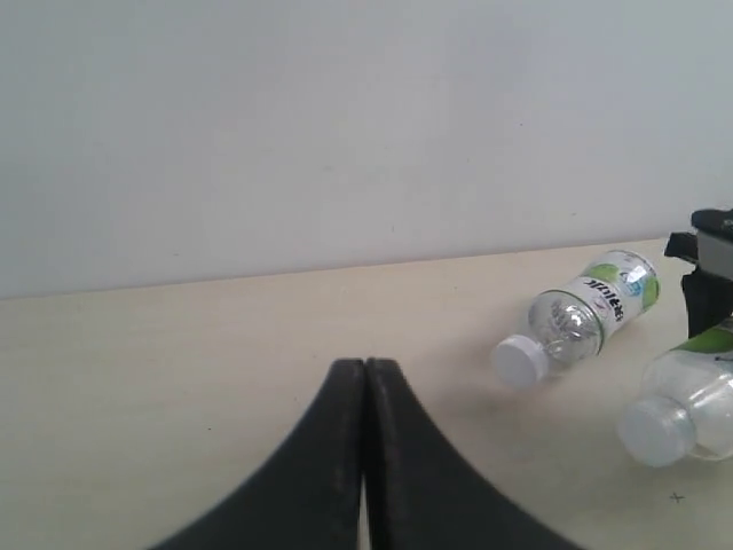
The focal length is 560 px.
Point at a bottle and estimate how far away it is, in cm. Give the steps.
Location: (570, 320)
Endpoints: (555, 289), (596, 354)
Apparent size = sqrt((596 - 555)^2 + (354 - 289)^2) = 77 px
Real size: about 6.0 cm
Distance = focal length * real size / apparent size = 560 * 6.0 / 77 = 43.6 cm
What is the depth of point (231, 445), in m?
0.422
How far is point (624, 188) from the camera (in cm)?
76.4
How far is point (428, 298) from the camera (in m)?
0.631
